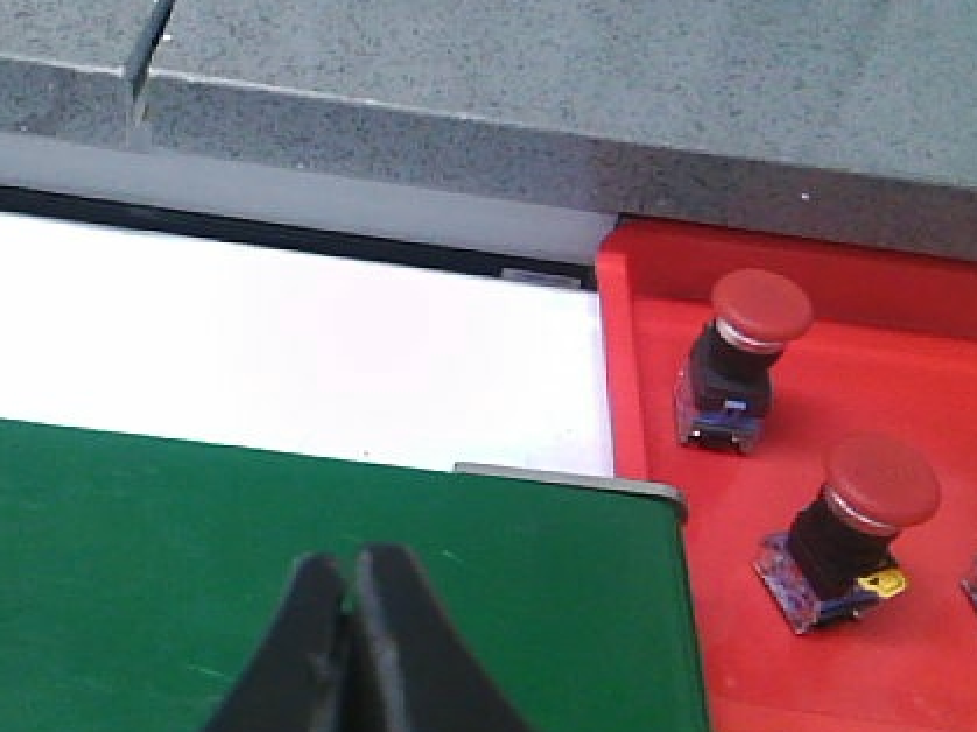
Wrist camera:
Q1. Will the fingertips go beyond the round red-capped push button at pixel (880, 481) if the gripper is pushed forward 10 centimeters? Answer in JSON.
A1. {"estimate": false}

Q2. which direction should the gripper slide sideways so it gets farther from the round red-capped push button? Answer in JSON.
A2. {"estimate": "left"}

